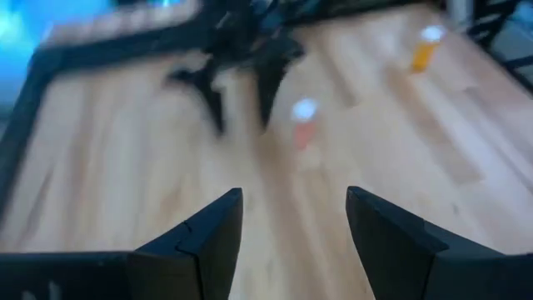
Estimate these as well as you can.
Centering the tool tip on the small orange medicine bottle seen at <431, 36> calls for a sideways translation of 218 mm to the right.
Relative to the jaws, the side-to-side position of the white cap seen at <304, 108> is 30 mm to the right.
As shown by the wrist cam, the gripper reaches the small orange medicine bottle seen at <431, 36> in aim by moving up.
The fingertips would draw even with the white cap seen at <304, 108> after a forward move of 217 mm.
